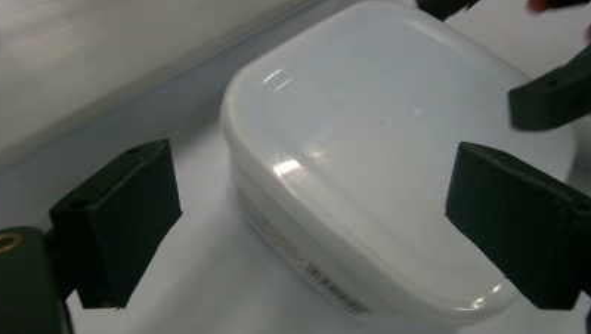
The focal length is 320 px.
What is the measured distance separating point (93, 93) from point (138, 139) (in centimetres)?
3.1

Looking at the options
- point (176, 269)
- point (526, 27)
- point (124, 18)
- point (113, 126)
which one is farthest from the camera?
point (526, 27)

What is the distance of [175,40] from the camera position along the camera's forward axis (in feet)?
0.616

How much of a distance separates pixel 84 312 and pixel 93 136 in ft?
0.279

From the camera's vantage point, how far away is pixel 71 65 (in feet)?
0.540

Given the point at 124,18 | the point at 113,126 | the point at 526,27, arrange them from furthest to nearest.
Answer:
the point at 526,27
the point at 124,18
the point at 113,126

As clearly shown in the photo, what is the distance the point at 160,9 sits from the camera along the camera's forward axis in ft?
0.653

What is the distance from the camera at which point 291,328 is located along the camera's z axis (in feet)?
0.442

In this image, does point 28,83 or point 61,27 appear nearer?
point 28,83

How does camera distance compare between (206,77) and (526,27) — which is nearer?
(206,77)

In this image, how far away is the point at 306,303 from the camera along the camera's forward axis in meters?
0.141

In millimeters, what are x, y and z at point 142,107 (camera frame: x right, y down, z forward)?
(-86, -33, 177)

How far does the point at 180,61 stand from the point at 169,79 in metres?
0.012

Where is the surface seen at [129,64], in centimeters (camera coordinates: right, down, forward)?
(-9.1, -5.6, 17.3)

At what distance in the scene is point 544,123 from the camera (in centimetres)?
10.7

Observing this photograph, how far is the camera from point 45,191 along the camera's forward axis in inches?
5.66

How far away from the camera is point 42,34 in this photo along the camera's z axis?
0.565 feet

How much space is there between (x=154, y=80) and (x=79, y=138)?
1.92 inches

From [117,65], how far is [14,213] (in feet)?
0.283

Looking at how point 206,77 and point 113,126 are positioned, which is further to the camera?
point 206,77

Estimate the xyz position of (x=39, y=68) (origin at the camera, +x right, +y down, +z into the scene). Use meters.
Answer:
(-0.131, -0.050, 0.160)

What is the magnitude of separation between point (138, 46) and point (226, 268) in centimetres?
13.3

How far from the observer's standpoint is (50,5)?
18.5 cm
